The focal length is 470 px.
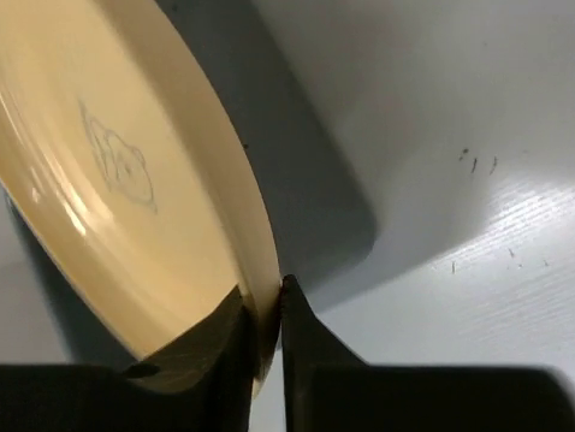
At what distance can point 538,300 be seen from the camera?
317mm

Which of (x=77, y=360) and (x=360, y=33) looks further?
(x=77, y=360)

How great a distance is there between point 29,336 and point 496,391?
1.028 m

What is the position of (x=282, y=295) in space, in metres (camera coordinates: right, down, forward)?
(-0.001, 0.021, 0.126)

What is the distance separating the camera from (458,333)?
1.208ft

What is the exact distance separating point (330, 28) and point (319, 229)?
0.164 meters

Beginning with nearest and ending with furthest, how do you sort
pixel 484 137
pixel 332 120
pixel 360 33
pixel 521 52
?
pixel 521 52
pixel 484 137
pixel 360 33
pixel 332 120

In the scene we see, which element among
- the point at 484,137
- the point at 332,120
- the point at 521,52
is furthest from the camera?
the point at 332,120

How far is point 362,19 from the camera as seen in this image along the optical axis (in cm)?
36.5

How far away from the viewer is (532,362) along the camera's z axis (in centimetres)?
33.0

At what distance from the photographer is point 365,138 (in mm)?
388

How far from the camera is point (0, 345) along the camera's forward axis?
0.866m

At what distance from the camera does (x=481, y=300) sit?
34.8cm

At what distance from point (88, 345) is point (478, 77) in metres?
0.584

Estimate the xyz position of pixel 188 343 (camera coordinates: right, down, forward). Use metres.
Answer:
(-0.019, 0.024, 0.090)

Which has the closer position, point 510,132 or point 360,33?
point 510,132

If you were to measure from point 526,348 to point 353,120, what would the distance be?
216 millimetres

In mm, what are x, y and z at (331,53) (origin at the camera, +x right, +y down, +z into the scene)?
(36, -134, 391)

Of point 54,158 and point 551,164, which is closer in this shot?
point 54,158

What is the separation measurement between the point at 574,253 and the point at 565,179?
4.7cm

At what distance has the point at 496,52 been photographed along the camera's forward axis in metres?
0.302

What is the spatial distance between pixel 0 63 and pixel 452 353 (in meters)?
0.355

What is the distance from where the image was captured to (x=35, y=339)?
2.960ft
